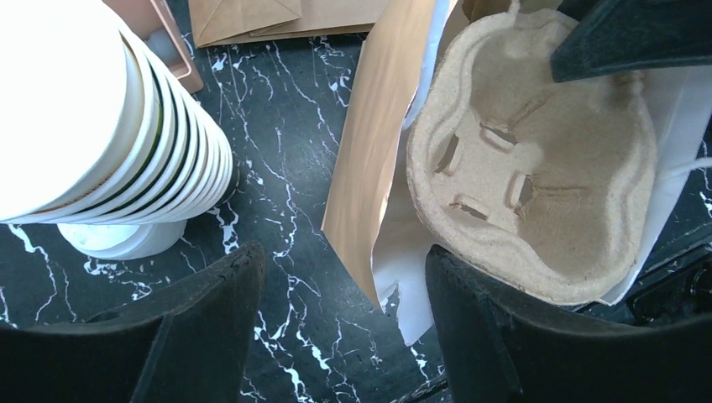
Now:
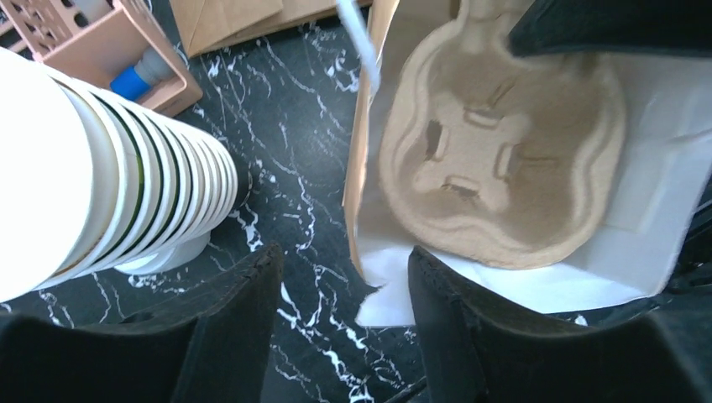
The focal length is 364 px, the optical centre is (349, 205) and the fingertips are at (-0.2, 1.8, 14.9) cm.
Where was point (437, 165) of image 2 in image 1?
[447, 180]
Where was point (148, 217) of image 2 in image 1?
[149, 179]
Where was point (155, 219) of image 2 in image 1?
[155, 183]
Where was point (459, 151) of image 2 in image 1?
[471, 169]
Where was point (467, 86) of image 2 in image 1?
[492, 97]
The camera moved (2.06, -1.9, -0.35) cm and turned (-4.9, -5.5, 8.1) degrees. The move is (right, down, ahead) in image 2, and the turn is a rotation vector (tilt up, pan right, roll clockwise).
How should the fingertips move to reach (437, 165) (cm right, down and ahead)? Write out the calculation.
In image 1: (447, 180)
Lens distortion: small
With the camera's turn undone = (447, 180) rotated by (4.9, 5.5, -8.1) degrees = (480, 131)
Disparity in x = 480 - 437 = 43 px
Pixels from centre = 480 - 349 = 131 px
Depth = (focal length × move right - pixels from centre × move ahead) / disparity = (364 × 2.06 - 131 × (-0.35)) / 43 = (749.84 - (-45.85)) / 43 = 795.69 / 43 = 18.5 cm
Right of the camera = (x - centre x) × depth / focal length = (437 - 349) × 18.5 / 364 = 4.5 cm
Down from the camera = (y - centre y) × depth / focal length = (165 - 205) × 18.5 / 364 = -2.0 cm
From the fingertips = (right, down, depth) - fingertips = (4.5, -2.0, 18.5) - (-0.2, 1.8, 14.9) = (4.7, -3.8, 3.6) cm
Would the fingertips close on that exact spot? no
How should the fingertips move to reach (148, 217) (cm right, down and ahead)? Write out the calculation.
In image 1: (149, 179)
Lens distortion: small
With the camera's turn undone = (149, 179) rotated by (4.9, 5.5, -8.1) degrees = (187, 175)
Disparity in y = 175 - 217 = -42 px
Pixels from centre = 175 - 205 = -30 px
Depth = (focal length × move down - pixels from centre × move ahead) / disparity = (364 × (-1.9) - (-30) × (-0.35)) / (-42) = (-691.6 - 10.5) / (-42) = -702.1 / (-42) = 16.7 cm
Right of the camera = (x - centre x) × depth / focal length = (148 - 349) × 16.7 / 364 = -9.2 cm
Down from the camera = (y - centre y) × depth / focal length = (217 - 205) × 16.7 / 364 = 0.6 cm
From the fingertips = (right, down, depth) - fingertips = (-9.2, 0.6, 16.7) - (-0.2, 1.8, 14.9) = (-9.0, -1.2, 1.8) cm
Would the fingertips close on that exact spot? no
